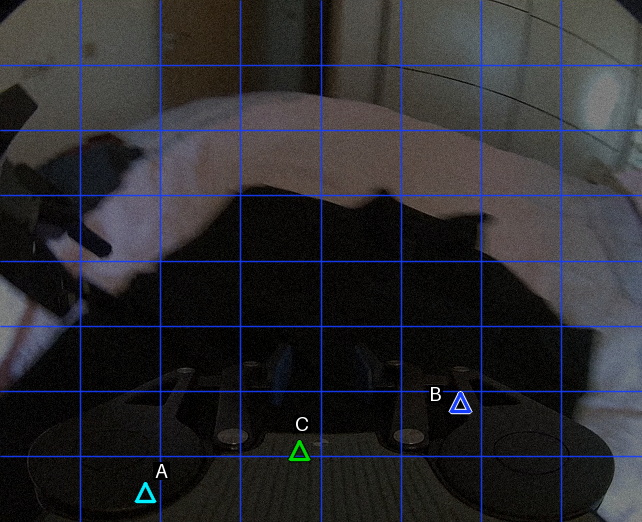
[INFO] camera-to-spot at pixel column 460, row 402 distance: 7.0 cm.
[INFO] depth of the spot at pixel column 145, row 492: 3.5 cm.
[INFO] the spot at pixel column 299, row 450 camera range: 5.4 cm.
